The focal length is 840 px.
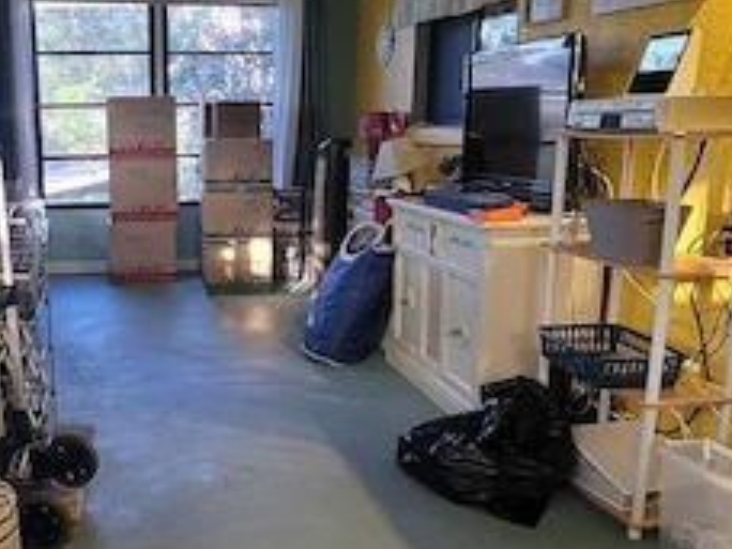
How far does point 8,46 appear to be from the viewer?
582 centimetres

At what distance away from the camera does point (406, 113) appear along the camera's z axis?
5403 millimetres

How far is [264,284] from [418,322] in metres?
2.27

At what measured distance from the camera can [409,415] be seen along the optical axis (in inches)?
139

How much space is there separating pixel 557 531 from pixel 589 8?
1.96 m

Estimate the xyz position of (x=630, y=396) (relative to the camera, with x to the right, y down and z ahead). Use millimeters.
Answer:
(725, 358, 2575)

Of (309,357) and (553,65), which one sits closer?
(553,65)

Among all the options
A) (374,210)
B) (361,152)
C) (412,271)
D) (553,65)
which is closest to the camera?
(553,65)

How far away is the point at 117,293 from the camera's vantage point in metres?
5.62

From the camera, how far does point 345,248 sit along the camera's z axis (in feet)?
16.2

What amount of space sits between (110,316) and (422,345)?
82.7 inches

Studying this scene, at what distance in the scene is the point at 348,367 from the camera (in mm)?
4130

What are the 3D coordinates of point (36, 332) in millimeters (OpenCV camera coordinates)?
(-1373, 240, 3278)

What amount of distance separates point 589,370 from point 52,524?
1594 mm

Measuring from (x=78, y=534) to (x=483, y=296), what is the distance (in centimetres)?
174

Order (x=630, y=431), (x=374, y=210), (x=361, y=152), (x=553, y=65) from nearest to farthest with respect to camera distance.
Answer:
1. (x=630, y=431)
2. (x=553, y=65)
3. (x=374, y=210)
4. (x=361, y=152)

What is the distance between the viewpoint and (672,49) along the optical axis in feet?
9.18

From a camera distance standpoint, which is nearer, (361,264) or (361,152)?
(361,264)

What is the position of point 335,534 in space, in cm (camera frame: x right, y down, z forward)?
(-10, 77, 246)

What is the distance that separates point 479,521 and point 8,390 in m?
1.65

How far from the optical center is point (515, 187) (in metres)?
3.74

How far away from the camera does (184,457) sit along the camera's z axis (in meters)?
2.91

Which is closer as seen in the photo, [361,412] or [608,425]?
[608,425]
